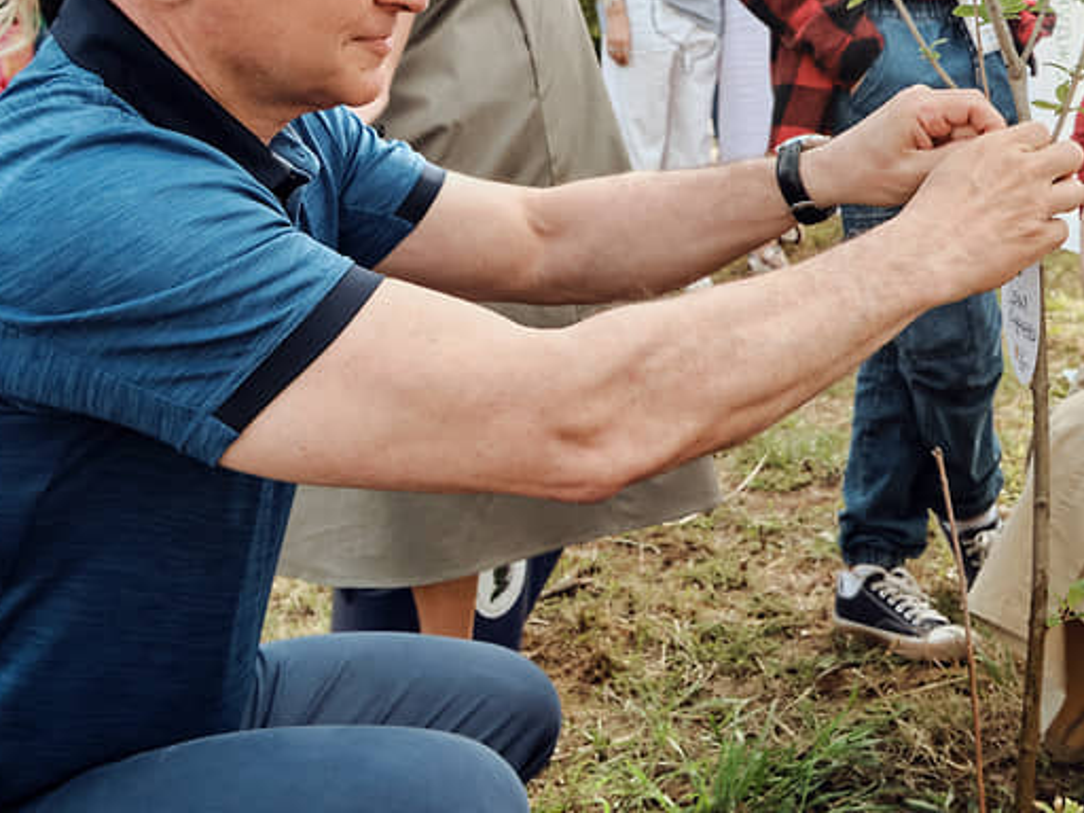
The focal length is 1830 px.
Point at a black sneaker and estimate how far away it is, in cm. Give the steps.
Location: (894, 615)
Opposite edges: (837, 581), (964, 651)
Size in the image = sqrt((964 - 837)^2 + (651 - 581)^2) = 145 px
Physical size: about 15.1 cm
Depth = focal length * physical size / size in the image = 1830 * 15.1 / 145 = 190.6 cm
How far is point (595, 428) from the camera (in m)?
1.082
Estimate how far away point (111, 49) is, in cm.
111.5
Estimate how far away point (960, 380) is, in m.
1.847
